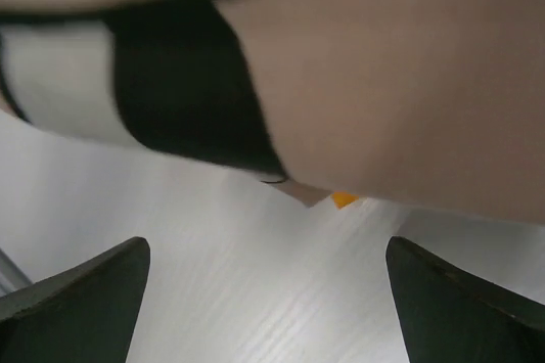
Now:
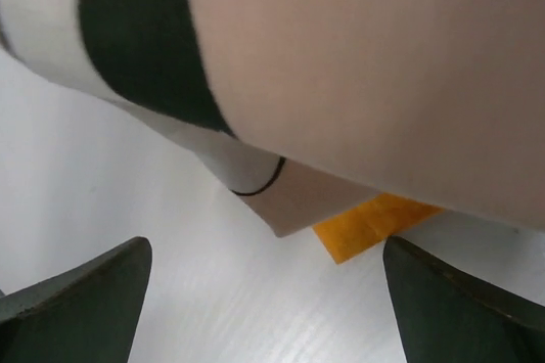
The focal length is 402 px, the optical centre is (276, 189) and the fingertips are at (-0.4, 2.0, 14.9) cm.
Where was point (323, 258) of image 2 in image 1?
[324, 212]
